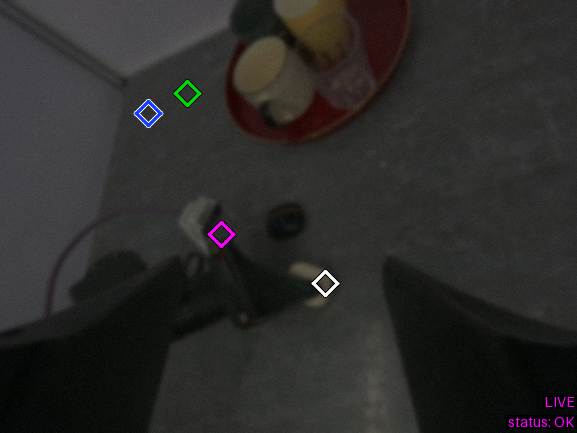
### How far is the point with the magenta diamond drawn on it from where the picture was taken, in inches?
20.9 inches

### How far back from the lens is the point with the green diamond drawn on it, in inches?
26.9 inches

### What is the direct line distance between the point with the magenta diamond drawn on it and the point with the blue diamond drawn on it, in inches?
14.8 inches

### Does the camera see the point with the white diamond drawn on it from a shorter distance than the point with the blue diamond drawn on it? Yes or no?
yes

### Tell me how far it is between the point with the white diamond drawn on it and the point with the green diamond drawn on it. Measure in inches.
19.1 inches

